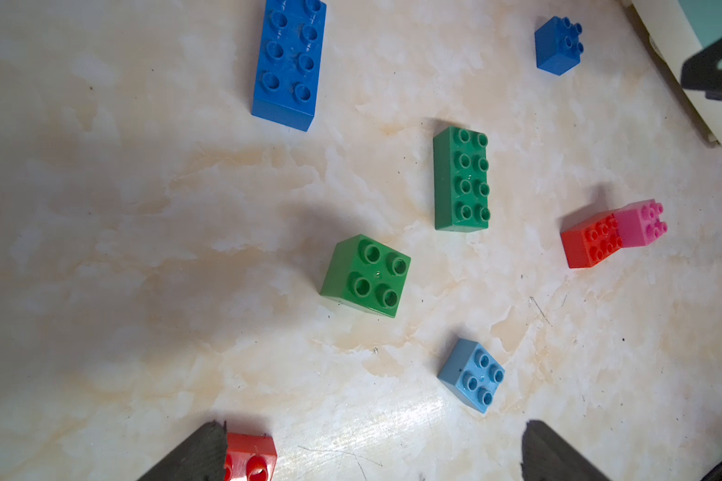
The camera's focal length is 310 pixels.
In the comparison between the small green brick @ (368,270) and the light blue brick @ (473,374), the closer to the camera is the small green brick.
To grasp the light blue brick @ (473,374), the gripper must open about 4 centimeters.
